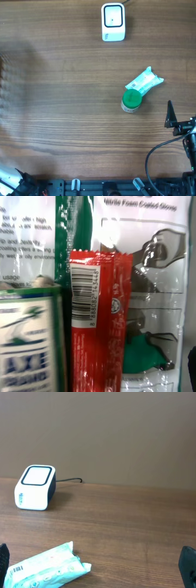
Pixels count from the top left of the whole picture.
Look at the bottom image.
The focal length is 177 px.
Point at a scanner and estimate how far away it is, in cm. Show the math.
Position in the image: (35, 487)
Edges: (16, 485), (55, 489)
Span in the image = √((55 − 16)² + (489 − 485)²) = 39 px
Actual span ≈ 10.2 cm
Distance from the camera = focal length × actual span / span in the image = 177 × 10.2 / 39 = 46.3 cm
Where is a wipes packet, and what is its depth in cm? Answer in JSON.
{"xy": [47, 567], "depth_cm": 26.6}
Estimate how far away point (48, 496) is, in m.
0.47
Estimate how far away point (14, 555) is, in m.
0.33
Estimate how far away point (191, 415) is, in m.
0.51
